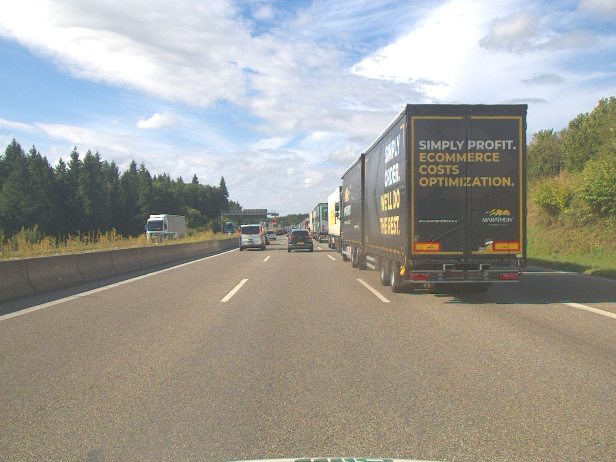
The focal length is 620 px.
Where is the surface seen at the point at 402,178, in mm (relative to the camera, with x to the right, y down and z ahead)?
(1990, -1054, 13132)

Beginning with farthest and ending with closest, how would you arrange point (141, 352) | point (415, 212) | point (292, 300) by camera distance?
point (292, 300)
point (415, 212)
point (141, 352)

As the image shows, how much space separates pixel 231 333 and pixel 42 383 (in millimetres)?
3497

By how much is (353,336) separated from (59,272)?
1113 centimetres

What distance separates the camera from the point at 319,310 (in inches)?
475

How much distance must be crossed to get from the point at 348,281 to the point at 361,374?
11.8 meters

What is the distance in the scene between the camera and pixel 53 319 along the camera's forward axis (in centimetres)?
1084

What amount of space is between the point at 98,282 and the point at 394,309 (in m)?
10.4

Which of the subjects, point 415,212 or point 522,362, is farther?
point 415,212

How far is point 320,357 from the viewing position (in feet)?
24.8

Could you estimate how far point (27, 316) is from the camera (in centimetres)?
1136

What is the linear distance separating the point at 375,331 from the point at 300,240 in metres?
32.7

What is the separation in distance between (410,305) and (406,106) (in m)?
3.95

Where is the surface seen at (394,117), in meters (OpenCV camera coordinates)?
(1.79, -2.25, 12.90)

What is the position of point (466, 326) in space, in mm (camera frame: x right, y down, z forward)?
(2561, 1477, 10063)

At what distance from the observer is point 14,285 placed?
14288 millimetres

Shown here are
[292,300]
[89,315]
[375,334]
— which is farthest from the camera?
[292,300]

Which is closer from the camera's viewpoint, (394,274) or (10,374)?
(10,374)

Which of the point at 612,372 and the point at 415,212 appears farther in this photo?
the point at 415,212

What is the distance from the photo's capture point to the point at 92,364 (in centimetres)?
725

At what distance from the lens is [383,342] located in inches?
342

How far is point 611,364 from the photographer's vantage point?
7.14m

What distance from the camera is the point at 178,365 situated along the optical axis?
23.5 ft
